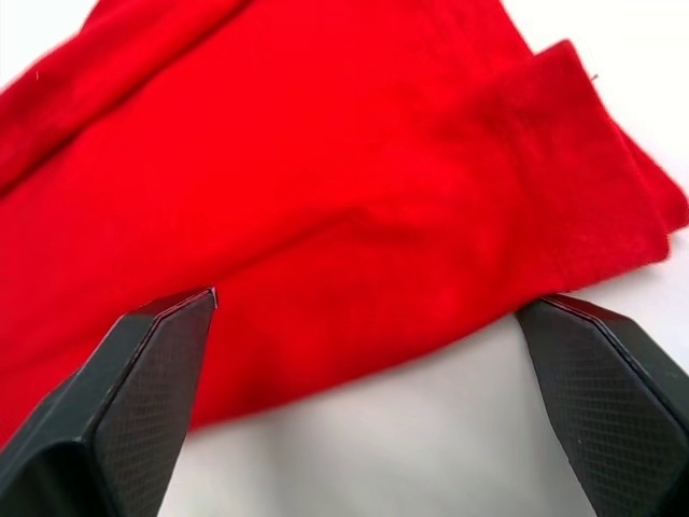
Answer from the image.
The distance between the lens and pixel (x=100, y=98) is 0.175 m.
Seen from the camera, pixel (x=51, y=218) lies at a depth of 0.177 m.
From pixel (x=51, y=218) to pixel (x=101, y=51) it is 0.073 m.
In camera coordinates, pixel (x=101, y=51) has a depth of 0.174 m.
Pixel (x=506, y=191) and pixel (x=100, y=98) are 0.169 m apart.
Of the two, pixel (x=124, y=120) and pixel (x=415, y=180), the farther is pixel (x=124, y=120).
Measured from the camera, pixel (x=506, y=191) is 0.096 m away.
